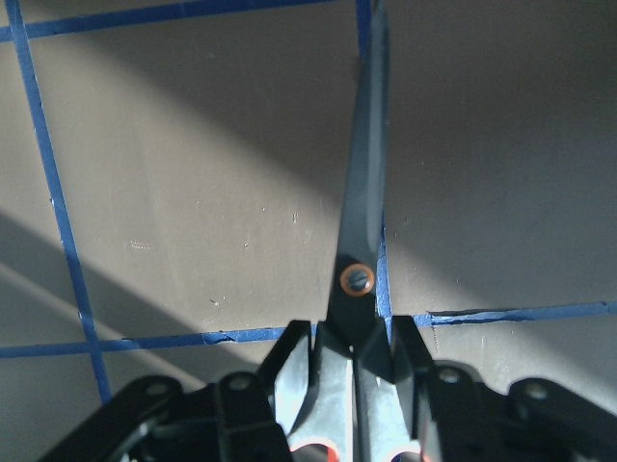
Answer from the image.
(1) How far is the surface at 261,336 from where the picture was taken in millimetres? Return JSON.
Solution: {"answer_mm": 358}
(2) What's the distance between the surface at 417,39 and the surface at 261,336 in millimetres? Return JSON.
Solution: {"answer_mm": 246}
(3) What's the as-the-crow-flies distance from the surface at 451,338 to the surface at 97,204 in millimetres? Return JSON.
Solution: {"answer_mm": 288}
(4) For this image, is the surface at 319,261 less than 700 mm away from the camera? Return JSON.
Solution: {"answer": true}
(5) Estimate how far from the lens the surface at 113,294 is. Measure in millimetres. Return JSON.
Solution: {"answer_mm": 354}
